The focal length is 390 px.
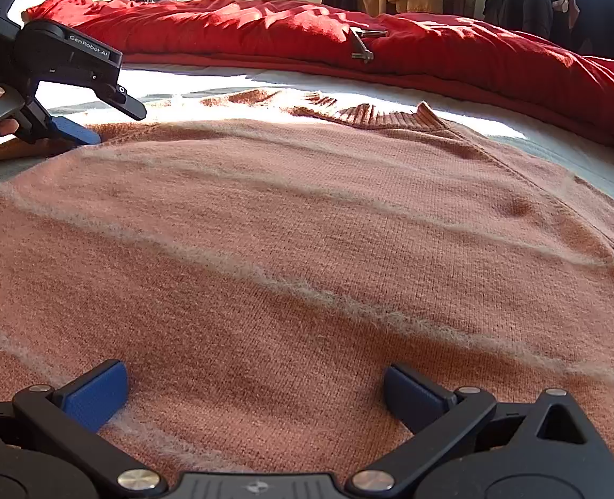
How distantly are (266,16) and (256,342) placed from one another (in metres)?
0.759

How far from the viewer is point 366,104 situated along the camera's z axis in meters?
0.411

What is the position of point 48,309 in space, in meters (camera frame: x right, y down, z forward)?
(-0.118, 0.027, 0.153)

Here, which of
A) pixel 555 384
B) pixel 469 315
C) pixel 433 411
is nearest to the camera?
pixel 433 411

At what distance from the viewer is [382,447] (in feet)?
0.383

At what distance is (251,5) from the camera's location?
0.867 metres

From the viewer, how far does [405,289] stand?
7.03 inches

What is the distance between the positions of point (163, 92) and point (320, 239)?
1.471 feet

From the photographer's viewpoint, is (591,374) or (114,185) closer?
(591,374)

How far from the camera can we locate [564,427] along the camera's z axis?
6.9cm

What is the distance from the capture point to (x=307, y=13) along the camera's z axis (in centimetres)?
71.2

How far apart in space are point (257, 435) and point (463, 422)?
7.0cm

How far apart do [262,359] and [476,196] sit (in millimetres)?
204

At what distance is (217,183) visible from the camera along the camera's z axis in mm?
254

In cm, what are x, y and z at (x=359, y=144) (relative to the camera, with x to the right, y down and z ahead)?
(4.8, -9.3, 34.3)

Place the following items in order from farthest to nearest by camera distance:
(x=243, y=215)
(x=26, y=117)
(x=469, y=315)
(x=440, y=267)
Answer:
(x=26, y=117) → (x=243, y=215) → (x=440, y=267) → (x=469, y=315)

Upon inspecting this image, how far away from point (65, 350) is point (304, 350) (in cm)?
9.8

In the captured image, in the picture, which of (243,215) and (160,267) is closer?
(160,267)

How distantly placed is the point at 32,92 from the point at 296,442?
30.4 cm

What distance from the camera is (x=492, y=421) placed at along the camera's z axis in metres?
0.079

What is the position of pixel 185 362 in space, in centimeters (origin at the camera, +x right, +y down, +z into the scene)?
(-4.5, 4.3, 14.0)

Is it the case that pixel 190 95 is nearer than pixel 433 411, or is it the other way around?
pixel 433 411

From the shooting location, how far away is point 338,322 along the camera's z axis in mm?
161
